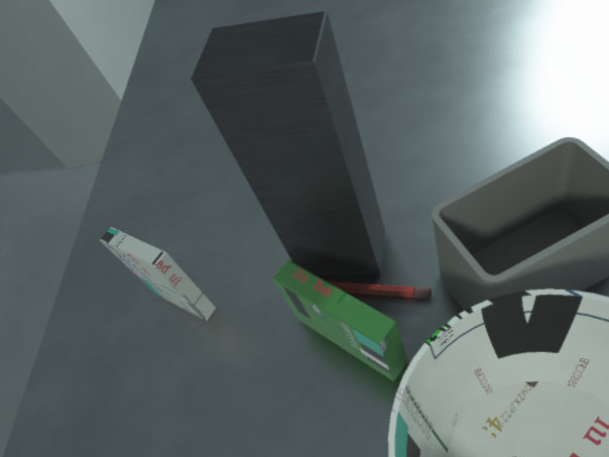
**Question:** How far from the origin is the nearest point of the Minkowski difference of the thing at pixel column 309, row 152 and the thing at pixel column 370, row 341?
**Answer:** 2.0 centimeters.

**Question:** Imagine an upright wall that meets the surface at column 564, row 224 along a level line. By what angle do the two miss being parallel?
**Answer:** 90°.

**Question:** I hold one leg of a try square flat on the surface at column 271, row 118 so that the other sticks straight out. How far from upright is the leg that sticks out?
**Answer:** 90°.

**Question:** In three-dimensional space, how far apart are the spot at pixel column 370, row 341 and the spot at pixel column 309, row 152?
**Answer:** 9.7 centimeters.

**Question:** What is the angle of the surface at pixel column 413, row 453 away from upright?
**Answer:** 14°.

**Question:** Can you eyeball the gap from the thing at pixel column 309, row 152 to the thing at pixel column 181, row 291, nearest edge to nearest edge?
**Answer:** 6.1 centimeters.

